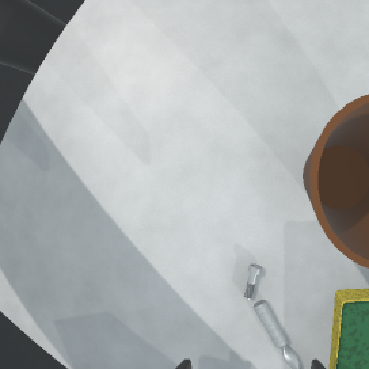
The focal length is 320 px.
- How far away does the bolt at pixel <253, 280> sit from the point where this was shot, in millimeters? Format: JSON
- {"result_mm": 203}
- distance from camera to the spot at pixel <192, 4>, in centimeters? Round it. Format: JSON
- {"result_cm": 21}
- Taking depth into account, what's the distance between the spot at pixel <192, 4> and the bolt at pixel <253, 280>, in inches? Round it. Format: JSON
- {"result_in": 8}
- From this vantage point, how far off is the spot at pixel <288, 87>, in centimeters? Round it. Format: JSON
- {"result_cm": 20}
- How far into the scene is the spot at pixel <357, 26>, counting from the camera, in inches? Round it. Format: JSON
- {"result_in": 7}
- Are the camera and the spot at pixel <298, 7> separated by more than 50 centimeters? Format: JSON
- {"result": false}
